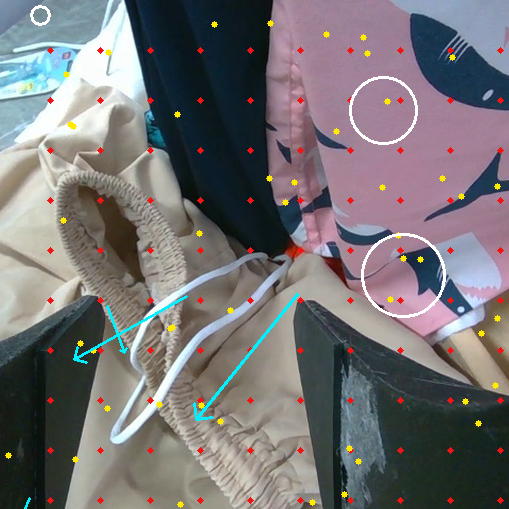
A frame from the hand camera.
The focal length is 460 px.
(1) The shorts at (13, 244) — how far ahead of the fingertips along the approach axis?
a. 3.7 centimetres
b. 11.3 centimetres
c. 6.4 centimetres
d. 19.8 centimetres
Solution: d
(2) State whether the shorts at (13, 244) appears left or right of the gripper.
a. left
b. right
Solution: a
